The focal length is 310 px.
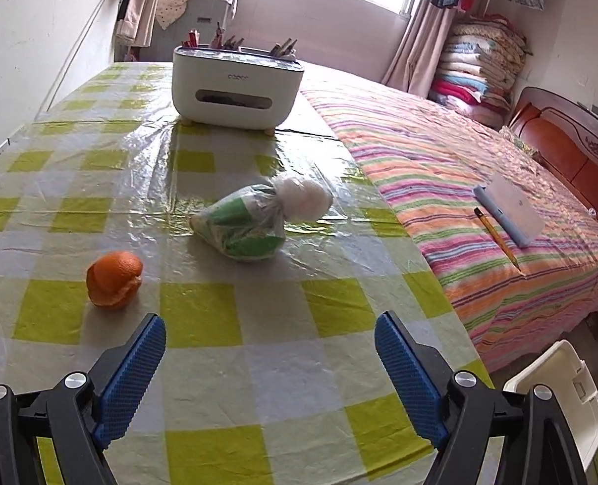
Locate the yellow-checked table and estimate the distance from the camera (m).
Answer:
(212, 464), 0.131 m

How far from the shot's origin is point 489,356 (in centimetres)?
47.2

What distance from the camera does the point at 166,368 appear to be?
16.6cm

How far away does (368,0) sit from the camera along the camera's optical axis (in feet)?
6.778

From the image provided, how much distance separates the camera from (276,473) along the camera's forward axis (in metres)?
0.136

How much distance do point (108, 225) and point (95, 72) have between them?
1.229m

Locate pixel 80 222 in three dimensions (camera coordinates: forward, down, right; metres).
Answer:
(0.229, -0.018, -0.200)

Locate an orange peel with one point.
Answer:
(114,279)

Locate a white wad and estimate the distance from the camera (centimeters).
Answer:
[306,198], 25.0 centimeters

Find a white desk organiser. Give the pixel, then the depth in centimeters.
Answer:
(239, 84), 38.8 centimeters

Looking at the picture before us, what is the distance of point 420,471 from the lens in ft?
0.494

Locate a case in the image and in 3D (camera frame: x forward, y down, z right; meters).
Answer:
(510,209), at (0.473, -0.060, 0.401)

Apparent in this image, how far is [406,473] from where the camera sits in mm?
149

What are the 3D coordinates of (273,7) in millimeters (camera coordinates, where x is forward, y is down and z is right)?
(1963, -1934, -159)

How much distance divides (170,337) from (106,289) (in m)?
0.054

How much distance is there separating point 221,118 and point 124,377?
0.426 metres

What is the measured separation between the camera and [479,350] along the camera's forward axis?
41.6cm

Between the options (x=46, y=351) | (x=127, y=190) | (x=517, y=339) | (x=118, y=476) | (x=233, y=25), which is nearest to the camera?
(x=118, y=476)

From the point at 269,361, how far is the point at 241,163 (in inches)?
10.54

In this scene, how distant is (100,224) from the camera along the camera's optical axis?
0.774 feet

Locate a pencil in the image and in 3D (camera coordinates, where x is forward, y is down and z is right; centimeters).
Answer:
[497,237], at (41.9, -0.7, 32.2)

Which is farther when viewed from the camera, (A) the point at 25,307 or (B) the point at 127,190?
(B) the point at 127,190

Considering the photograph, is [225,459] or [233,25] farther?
[233,25]
